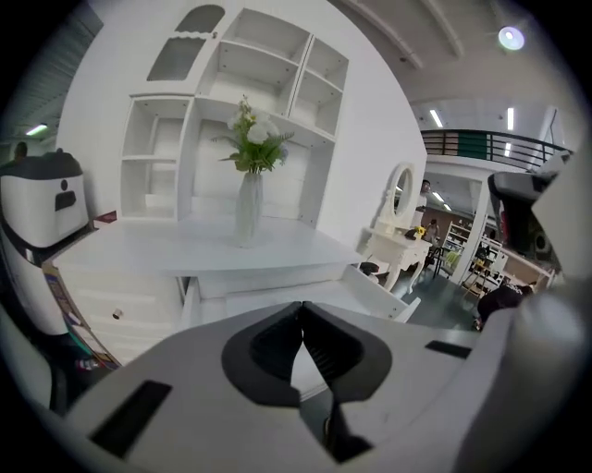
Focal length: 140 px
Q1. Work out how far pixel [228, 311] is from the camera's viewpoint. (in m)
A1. 0.294 m

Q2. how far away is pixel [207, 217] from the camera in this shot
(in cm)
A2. 59.9 cm

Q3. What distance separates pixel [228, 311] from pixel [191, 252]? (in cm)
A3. 17.3 cm

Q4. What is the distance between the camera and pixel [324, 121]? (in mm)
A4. 711 mm

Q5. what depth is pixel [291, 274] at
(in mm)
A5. 434 mm

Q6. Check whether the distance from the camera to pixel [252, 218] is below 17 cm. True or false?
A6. False

